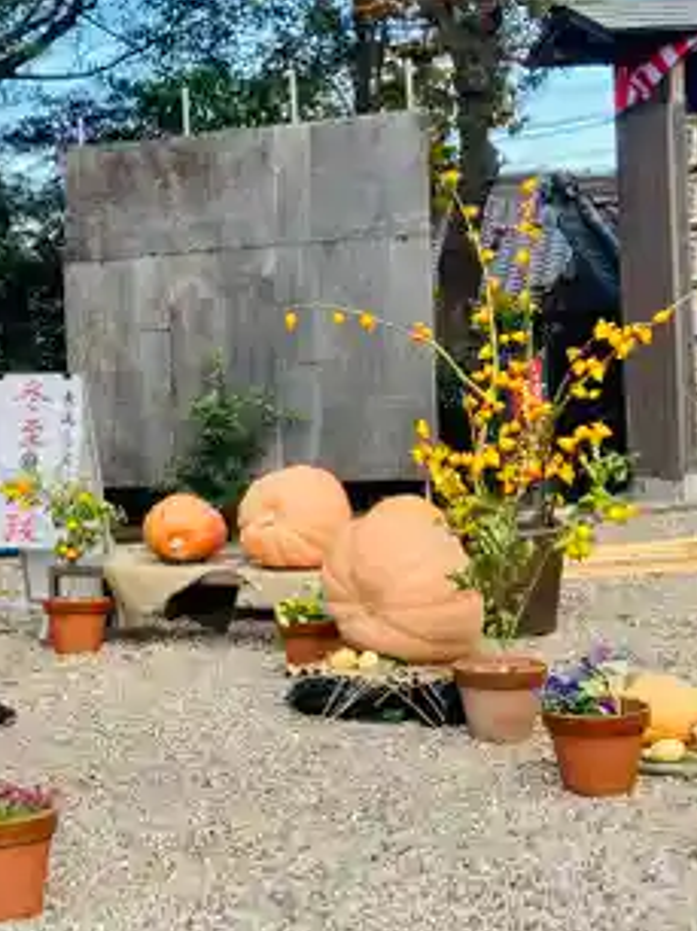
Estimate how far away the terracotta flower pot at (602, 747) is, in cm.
525.4
